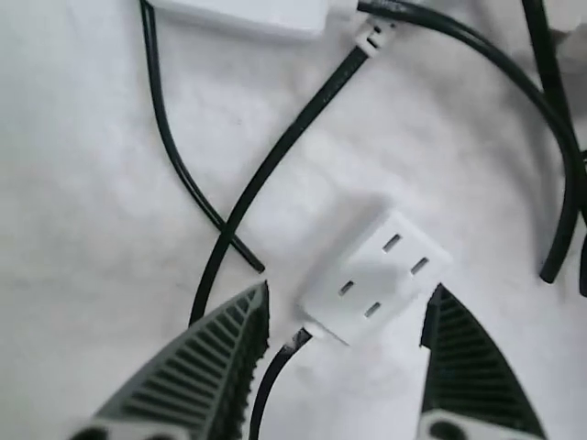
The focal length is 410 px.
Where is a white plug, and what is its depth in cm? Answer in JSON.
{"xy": [386, 260], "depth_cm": 14.9}
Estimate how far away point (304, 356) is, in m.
0.171
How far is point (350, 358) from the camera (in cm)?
17.0
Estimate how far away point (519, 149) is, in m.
0.139
